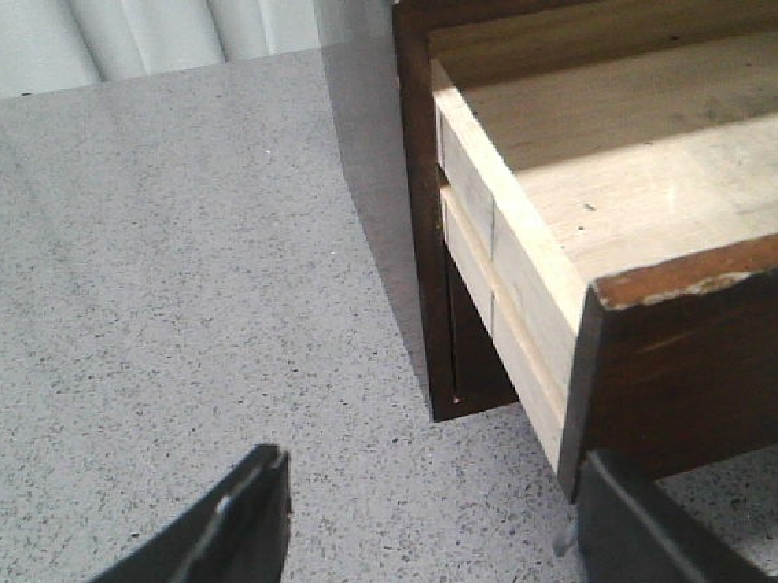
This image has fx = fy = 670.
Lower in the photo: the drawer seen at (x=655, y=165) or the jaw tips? The jaw tips
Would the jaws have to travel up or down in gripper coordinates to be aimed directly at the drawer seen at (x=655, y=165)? Up
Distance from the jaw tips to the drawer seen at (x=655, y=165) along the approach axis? 19.9 centimeters
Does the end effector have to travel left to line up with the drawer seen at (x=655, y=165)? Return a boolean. False
